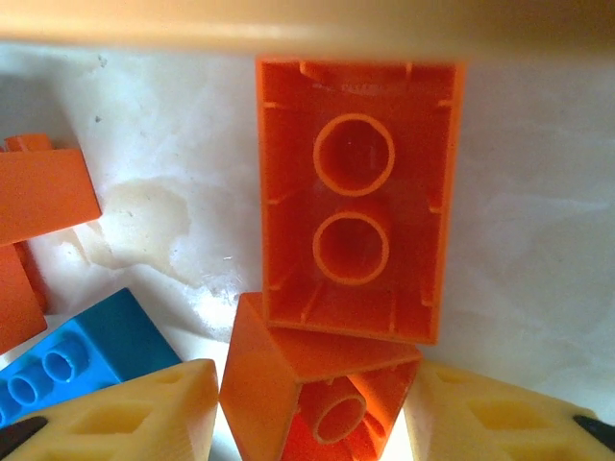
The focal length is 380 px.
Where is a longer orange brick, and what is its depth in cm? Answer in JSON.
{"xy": [48, 196], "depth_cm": 8.8}
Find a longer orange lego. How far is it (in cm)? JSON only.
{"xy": [359, 138], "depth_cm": 7.5}
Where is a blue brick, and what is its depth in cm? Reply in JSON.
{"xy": [108, 346], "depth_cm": 9.3}
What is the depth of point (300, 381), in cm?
6.5
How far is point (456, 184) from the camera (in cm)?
7.9
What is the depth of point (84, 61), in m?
0.092
